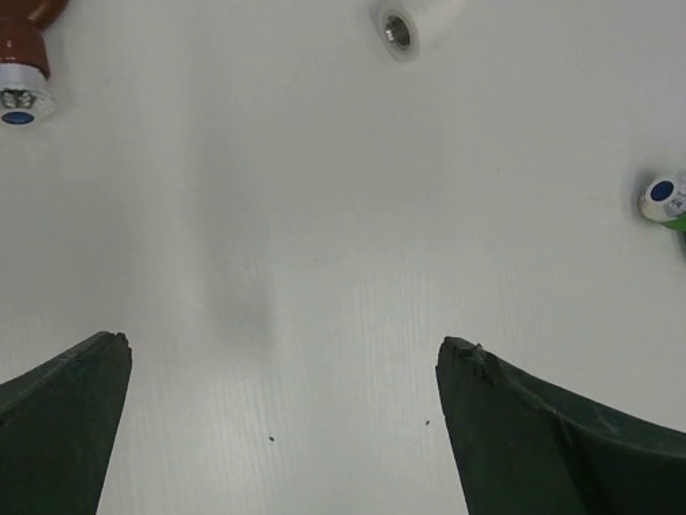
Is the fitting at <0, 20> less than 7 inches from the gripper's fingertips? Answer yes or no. no
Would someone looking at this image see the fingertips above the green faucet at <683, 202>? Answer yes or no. no
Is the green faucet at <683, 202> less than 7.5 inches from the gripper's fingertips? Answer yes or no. no
